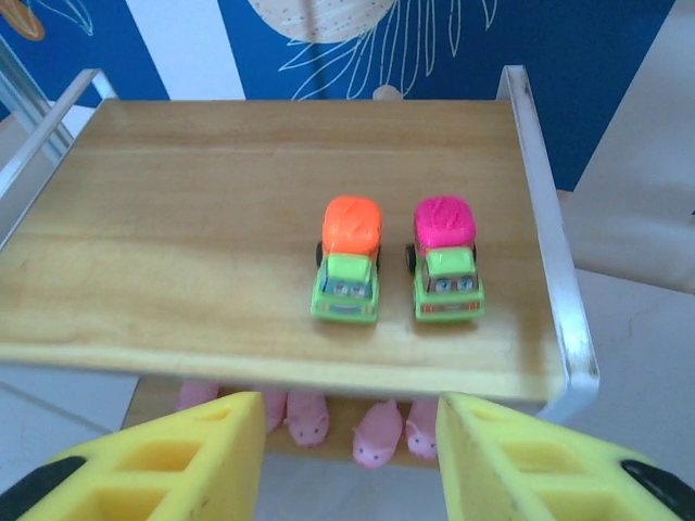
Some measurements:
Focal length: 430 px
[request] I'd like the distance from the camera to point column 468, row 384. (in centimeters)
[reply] About 17.4 cm
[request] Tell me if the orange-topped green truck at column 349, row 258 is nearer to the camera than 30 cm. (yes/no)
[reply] Yes
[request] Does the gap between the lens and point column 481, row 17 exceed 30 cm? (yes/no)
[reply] Yes
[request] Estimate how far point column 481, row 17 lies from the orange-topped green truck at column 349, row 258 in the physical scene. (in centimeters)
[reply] About 32.1 cm
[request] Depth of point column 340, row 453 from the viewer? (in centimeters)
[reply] About 32.1 cm
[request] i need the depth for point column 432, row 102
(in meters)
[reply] About 0.282 m
